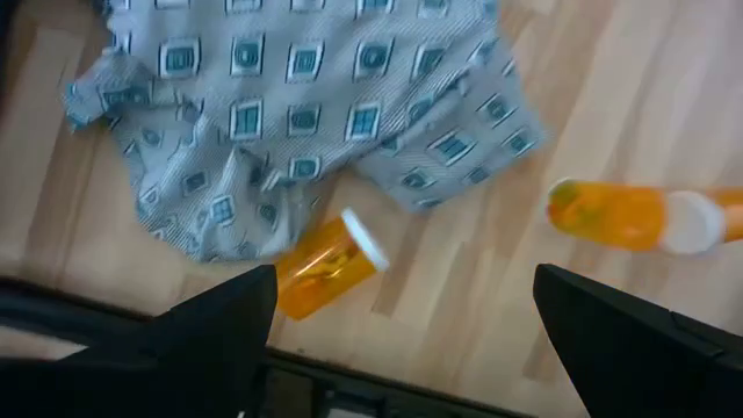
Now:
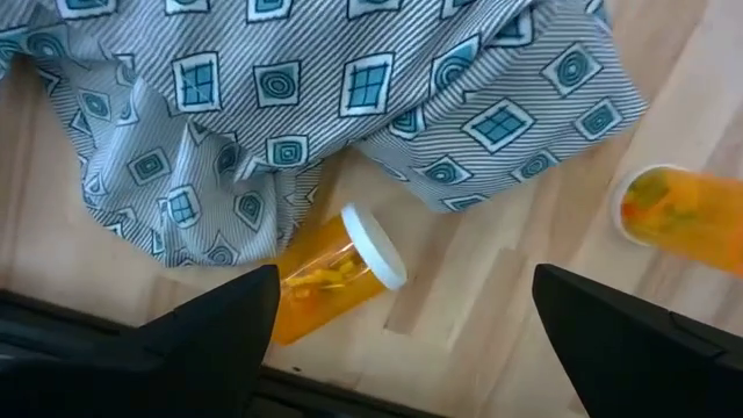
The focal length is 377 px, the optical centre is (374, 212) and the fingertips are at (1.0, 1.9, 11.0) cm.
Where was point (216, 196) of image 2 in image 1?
[244, 204]
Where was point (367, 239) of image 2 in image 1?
[362, 232]
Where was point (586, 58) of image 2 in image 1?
[504, 103]
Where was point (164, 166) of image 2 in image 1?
[205, 181]
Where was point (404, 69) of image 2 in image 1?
[389, 110]
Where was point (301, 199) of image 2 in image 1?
[307, 207]
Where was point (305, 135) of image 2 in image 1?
[319, 155]
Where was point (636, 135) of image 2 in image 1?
[553, 156]
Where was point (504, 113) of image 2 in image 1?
[454, 138]
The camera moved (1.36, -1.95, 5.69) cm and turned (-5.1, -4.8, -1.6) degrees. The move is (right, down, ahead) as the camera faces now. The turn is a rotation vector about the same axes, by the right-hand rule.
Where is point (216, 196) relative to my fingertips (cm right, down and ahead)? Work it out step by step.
In image 1: (244, 204)
Lens distortion: small
With the camera's turn undone = (244, 204) rotated by (5.1, 4.8, 1.6) degrees = (278, 168)
Parallax in x = 278 - 216 = 62 px
Pixels from centre = 278 - 374 = -96 px
Depth = (focal length · move right - pixels from centre · move ahead) / parallax = (377 · 1.36 - (-96) · 5.69) / 62 = (512.72 - (-546.24)) / 62 = 1058.96 / 62 = 17.1 cm
Right of the camera = (x - centre x) · depth / focal length = (216 - 374) · 17.1 / 377 = -7.2 cm
Down from the camera = (y - centre y) · depth / focal length = (196 - 212) · 17.1 / 377 = -0.7 cm
From the fingertips = (right, down, depth) - fingertips = (-7.2, -0.7, 17.1) - (1.0, 1.9, 11.0) = (-8.2, -2.6, 6.1) cm
Between the fingers? no
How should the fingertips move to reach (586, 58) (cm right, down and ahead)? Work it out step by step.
In image 1: (504, 103)
Lens distortion: small
With the camera's turn undone = (504, 103) rotated by (5.1, 4.8, 1.6) degrees = (549, 65)
Parallax in x = 549 - 586 = -37 px
Pixels from centre = 549 - 374 = 175 px
Depth = (focal length · move right - pixels from centre · move ahead) / parallax = (377 · 1.36 - 175 · 5.69) / (-37) = (512.72 - 995.75) / (-37) = -483.03 / (-37) = 13.1 cm
Right of the camera = (x - centre x) · depth / focal length = (586 - 374) · 13.1 / 377 = 7.4 cm
Down from the camera = (y - centre y) · depth / focal length = (58 - 212) · 13.1 / 377 = -5.4 cm
From the fingertips = (right, down, depth) - fingertips = (7.4, -5.4, 13.1) - (1.0, 1.9, 11.0) = (6.4, -7.3, 2.1) cm
Between the fingers? no
